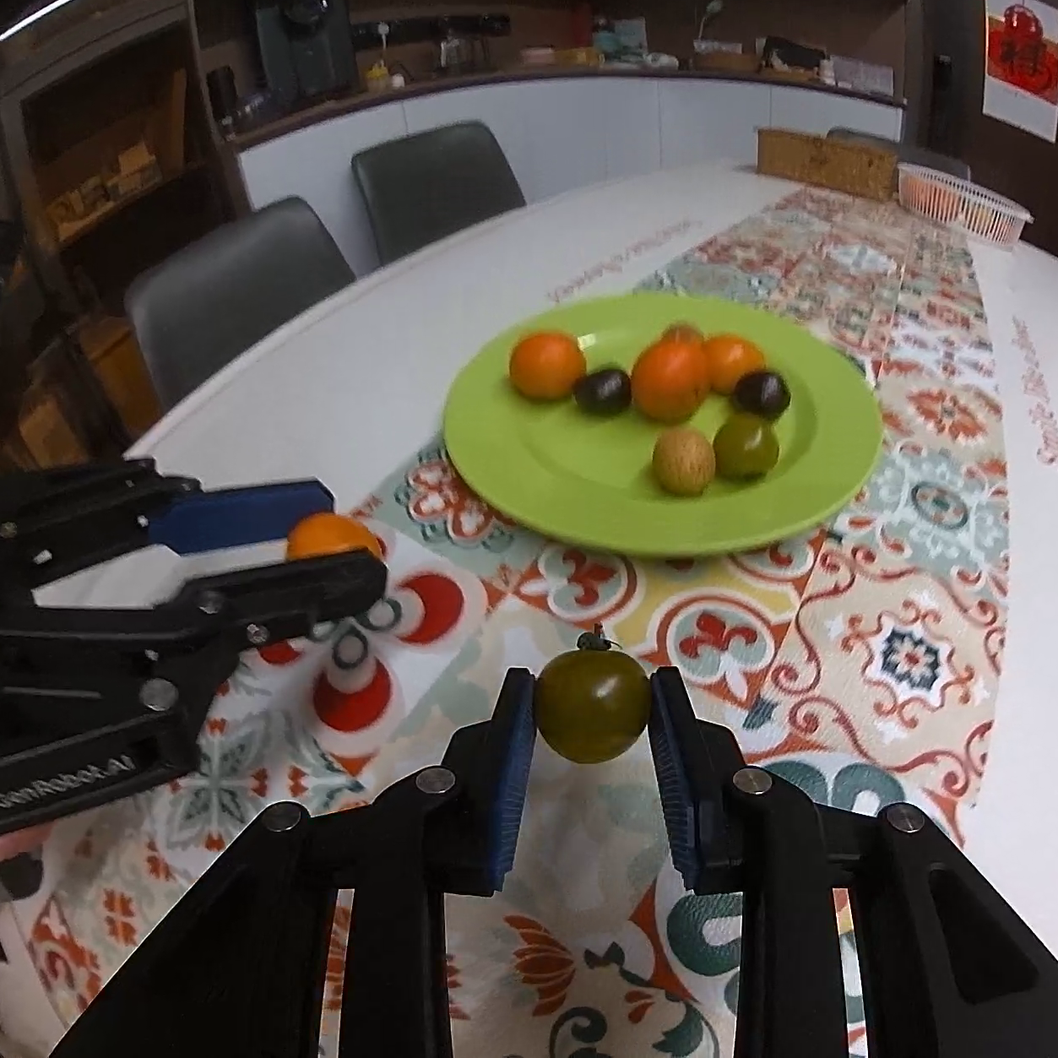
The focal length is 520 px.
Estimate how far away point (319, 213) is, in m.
0.743
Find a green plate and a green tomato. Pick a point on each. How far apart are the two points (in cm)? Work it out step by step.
Green plate: at (585, 501), depth ≈ 20.4 cm
Green tomato: at (594, 708), depth ≈ 10.5 cm
Offset across the image ≈ 5.0 cm
Depth offset = 20.4 − 10.5 = 9.9 cm
Distance = √(offset across the image² + depth offset²) = √(5.0² + 9.9²) = 11.1 cm
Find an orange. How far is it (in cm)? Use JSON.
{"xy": [332, 537], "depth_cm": 12.6}
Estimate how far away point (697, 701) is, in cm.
16.2
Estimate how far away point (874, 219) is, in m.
0.557
